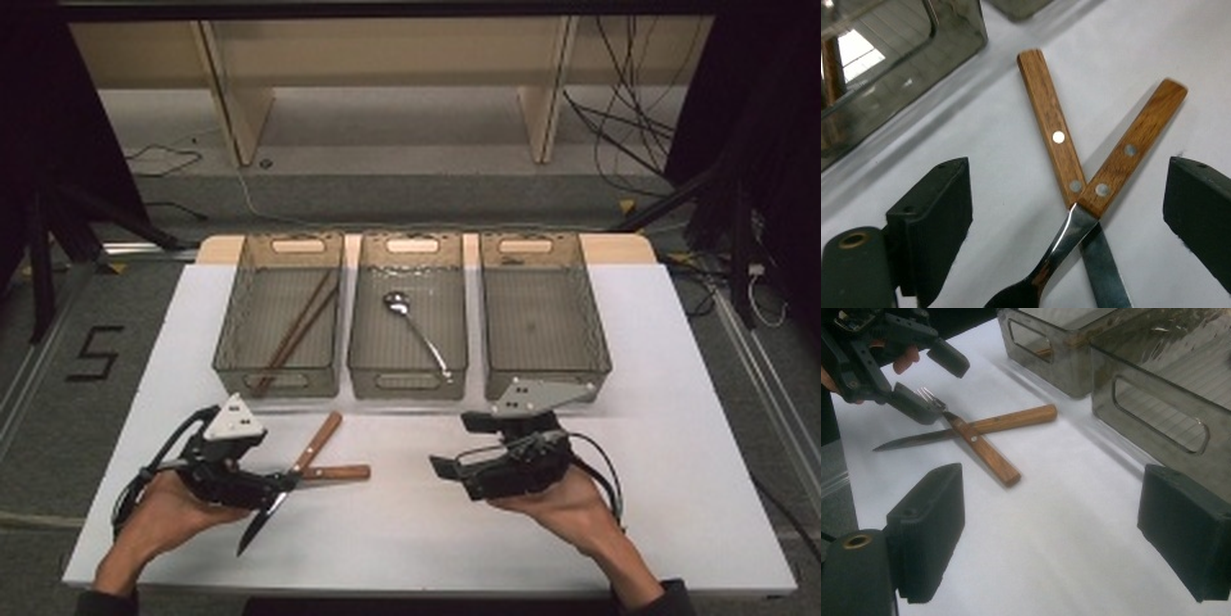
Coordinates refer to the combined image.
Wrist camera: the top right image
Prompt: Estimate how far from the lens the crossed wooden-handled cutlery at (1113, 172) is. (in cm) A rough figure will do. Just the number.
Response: 13

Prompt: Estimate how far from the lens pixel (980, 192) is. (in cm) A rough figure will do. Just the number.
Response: 15

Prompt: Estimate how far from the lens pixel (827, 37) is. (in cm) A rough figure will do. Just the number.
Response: 11

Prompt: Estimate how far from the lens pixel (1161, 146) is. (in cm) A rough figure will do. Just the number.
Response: 15

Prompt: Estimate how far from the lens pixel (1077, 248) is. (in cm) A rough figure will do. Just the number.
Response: 13

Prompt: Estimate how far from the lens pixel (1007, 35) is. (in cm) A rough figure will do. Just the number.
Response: 19

